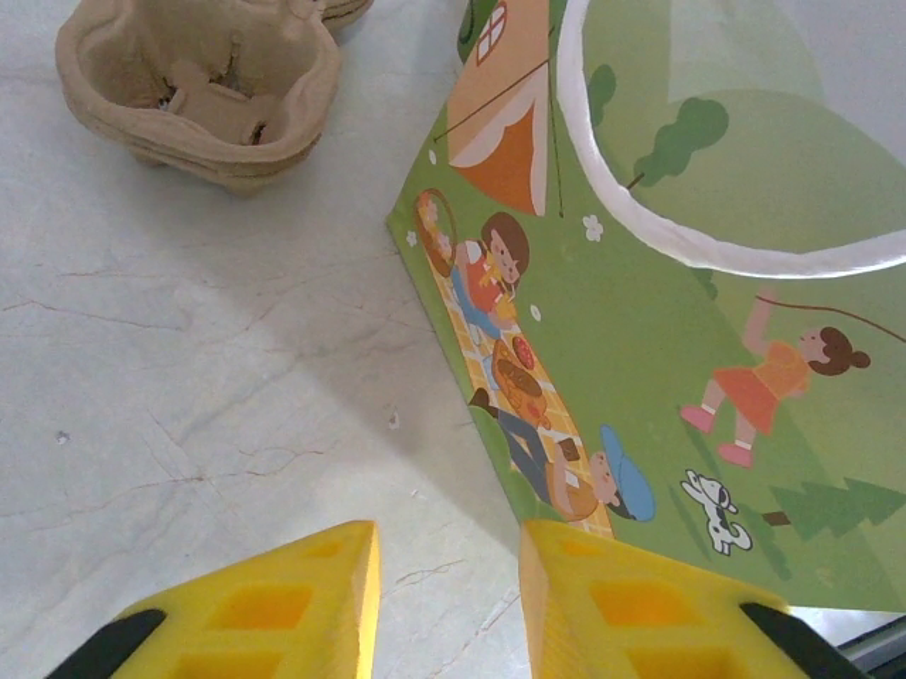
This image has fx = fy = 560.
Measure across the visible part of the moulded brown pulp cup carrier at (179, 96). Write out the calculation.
Physical size ≈ 10.6 cm
Opposite edges: (65, 96), (333, 96)
Size in the image = 333 - 65 = 268 px
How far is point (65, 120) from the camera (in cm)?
26.4
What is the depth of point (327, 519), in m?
0.243
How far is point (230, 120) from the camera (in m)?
0.279
